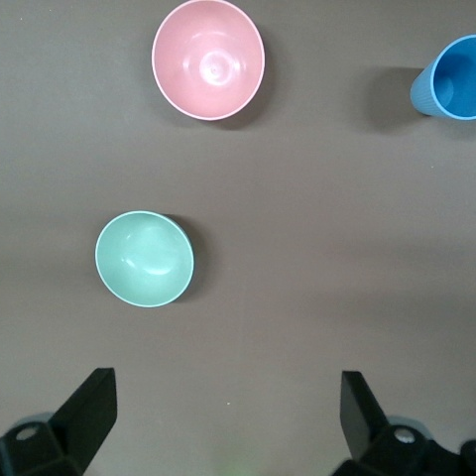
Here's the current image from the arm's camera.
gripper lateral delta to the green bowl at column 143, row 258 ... left: 154 millimetres
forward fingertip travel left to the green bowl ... 405 millimetres
